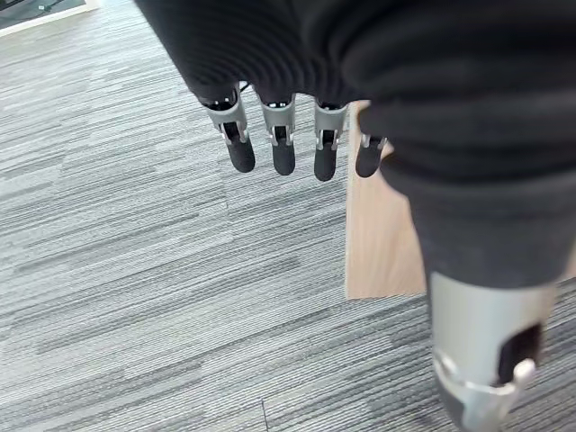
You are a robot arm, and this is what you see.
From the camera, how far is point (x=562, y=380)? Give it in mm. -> 398 mm.
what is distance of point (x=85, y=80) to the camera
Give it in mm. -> 1036 mm.
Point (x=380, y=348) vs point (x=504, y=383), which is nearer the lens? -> Point (x=504, y=383).
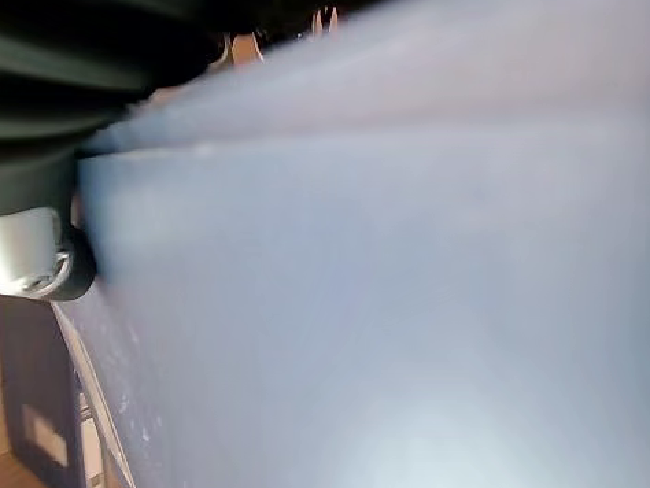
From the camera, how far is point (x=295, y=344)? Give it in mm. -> 81 mm.
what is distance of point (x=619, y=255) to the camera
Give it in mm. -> 42 mm.
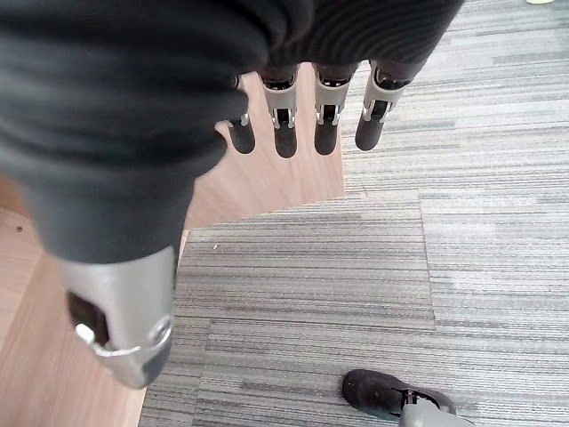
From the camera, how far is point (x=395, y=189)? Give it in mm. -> 679 mm.
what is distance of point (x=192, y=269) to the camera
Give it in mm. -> 701 mm.
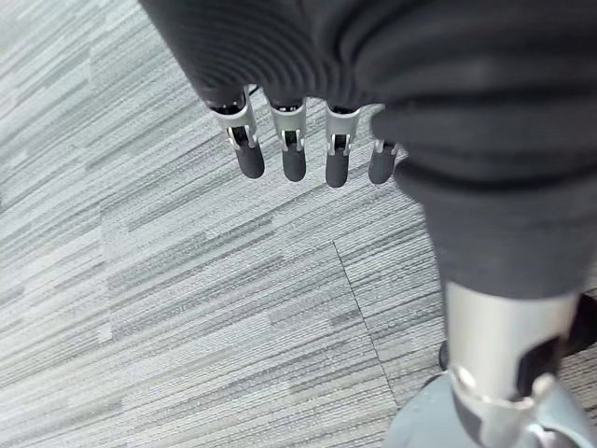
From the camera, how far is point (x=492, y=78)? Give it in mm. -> 46 mm.
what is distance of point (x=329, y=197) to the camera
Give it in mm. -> 472 mm.
